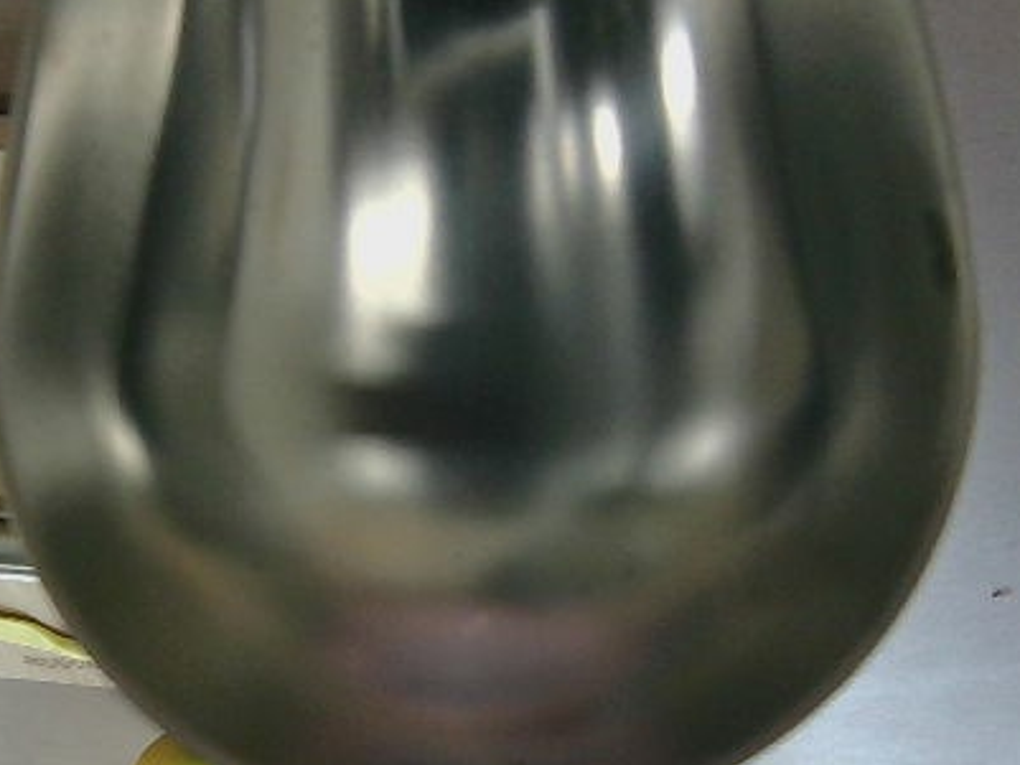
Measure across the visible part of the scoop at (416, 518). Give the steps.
True size ≈ 9.8 cm
Endpoints: (19, 518), (942, 518)
Size in pixels = 942 − 19 = 923 px
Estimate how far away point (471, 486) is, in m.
0.105
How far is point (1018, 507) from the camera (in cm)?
39.9
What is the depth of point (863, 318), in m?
0.118
